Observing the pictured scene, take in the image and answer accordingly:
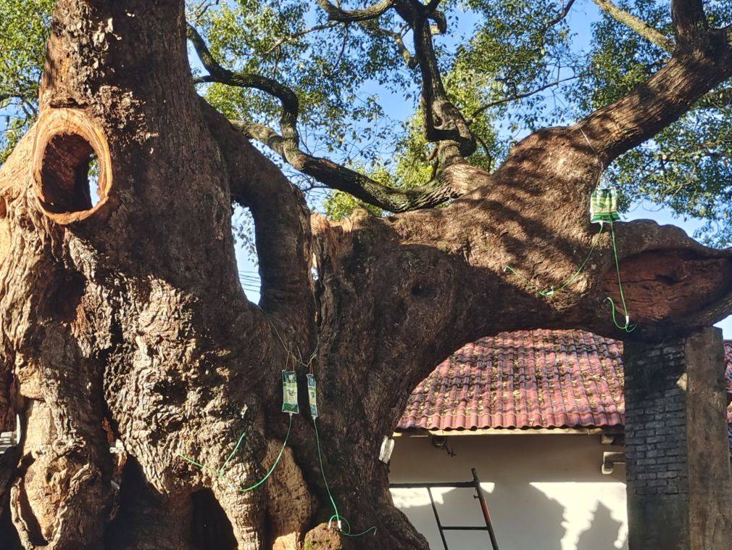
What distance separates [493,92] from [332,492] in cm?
716

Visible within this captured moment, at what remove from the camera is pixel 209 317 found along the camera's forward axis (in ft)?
21.8

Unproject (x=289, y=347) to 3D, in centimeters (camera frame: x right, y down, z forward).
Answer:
(-59, 56, 735)

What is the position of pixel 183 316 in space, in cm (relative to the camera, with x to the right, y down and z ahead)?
(-126, 29, 655)

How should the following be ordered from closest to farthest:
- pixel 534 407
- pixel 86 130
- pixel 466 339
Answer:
pixel 86 130
pixel 466 339
pixel 534 407

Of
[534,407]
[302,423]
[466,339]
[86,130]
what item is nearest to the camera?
[86,130]

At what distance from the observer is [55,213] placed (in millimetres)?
6240

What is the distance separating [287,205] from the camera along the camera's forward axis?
7662mm

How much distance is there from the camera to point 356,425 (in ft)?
25.9

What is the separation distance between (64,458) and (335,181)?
444 centimetres

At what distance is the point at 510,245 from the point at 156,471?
3736 mm

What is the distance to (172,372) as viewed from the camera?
670 cm

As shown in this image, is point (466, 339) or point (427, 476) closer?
point (466, 339)

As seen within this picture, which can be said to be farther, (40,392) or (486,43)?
(486,43)

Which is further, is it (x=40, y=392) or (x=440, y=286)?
(x=440, y=286)

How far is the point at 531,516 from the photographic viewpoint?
12.3 metres

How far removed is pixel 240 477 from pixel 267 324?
3.75 feet

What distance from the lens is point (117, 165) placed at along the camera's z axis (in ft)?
20.1

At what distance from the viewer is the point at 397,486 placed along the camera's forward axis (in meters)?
12.2

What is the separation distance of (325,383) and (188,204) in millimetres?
2079

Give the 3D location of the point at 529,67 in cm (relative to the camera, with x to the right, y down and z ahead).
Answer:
(204, -258, 1267)

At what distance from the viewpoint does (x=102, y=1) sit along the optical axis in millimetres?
5672

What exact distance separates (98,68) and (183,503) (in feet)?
10.8
